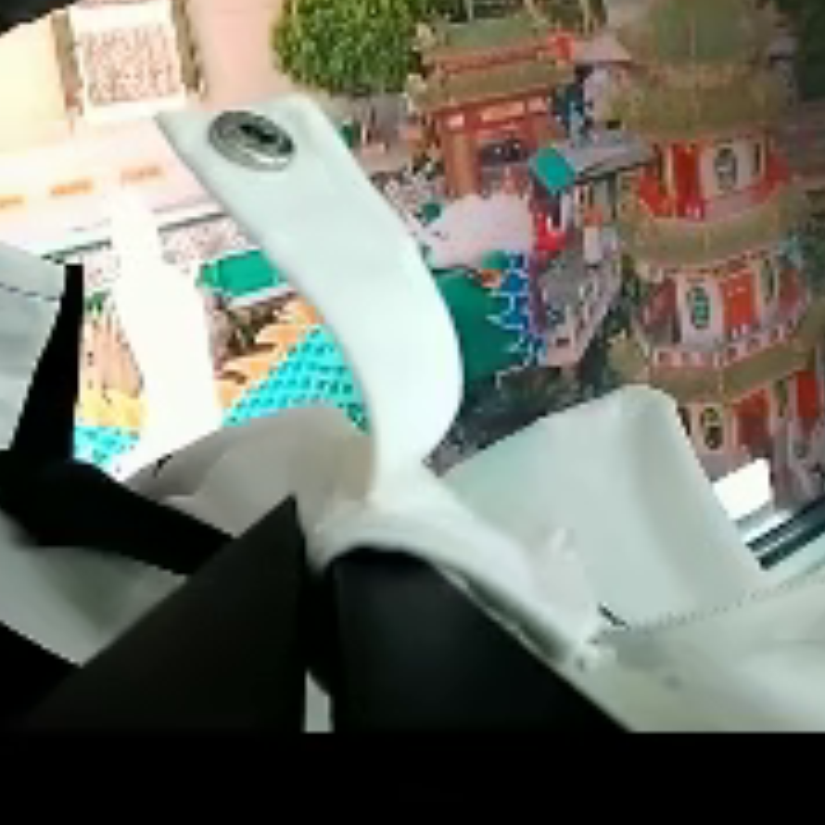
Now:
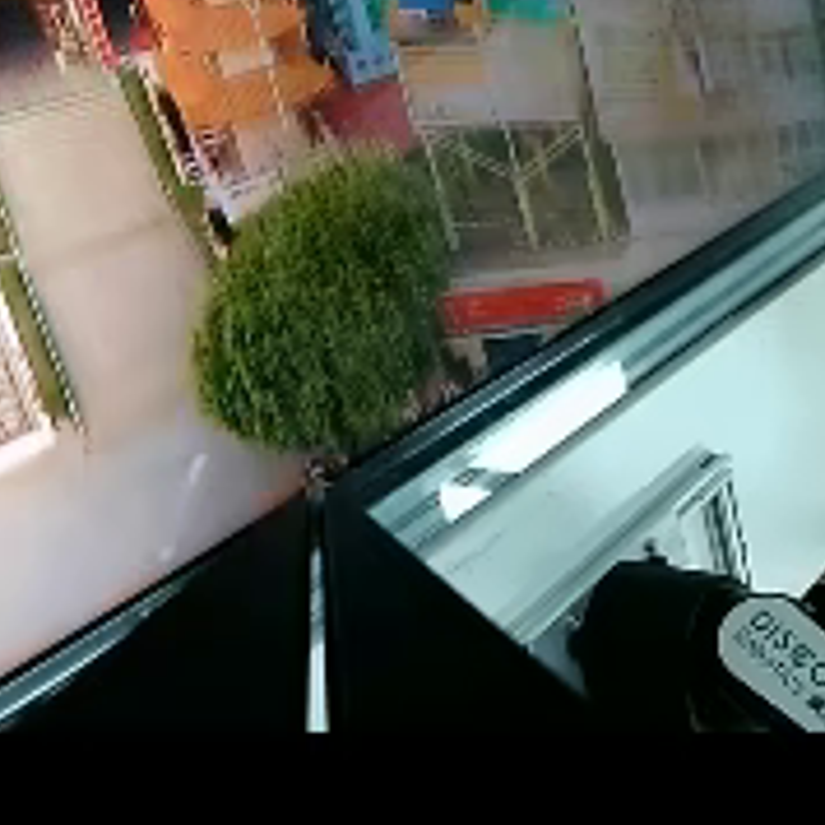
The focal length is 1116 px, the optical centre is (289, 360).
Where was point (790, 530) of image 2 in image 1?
out of view
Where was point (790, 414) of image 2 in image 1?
out of view
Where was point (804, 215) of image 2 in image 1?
out of view
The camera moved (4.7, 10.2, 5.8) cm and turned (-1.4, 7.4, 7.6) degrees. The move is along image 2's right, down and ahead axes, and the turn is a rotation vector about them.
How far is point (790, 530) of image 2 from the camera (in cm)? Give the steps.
In image 1: out of view, so can't triangulate
Depth ≈ 93.1 cm
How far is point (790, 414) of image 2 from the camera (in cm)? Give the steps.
In image 1: out of view, so can't triangulate
Depth ≈ 92.9 cm
